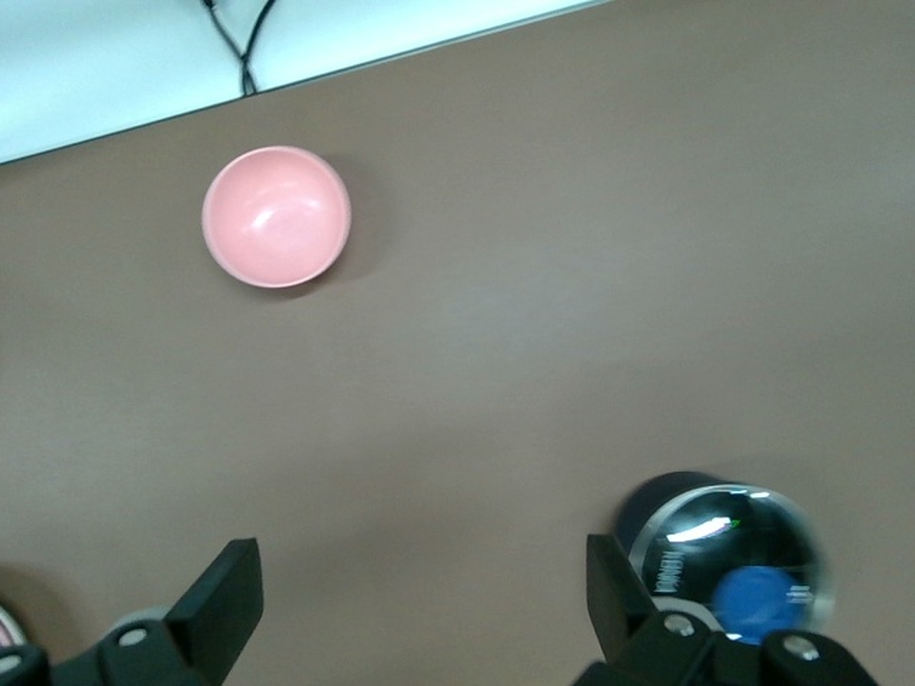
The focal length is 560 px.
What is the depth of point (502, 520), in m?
0.57
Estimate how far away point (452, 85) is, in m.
0.58
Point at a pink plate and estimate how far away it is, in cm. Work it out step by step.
Position in the image: (278, 203)
Opposite edges: (202, 216), (349, 216)
Size in pixels = 349 - 202 = 147 px
Actual size ≈ 14.0 cm
Distance from the camera = focal length * actual size / size in pixels = 560 * 14.0 / 147 = 53.3 cm
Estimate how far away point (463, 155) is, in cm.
57.9
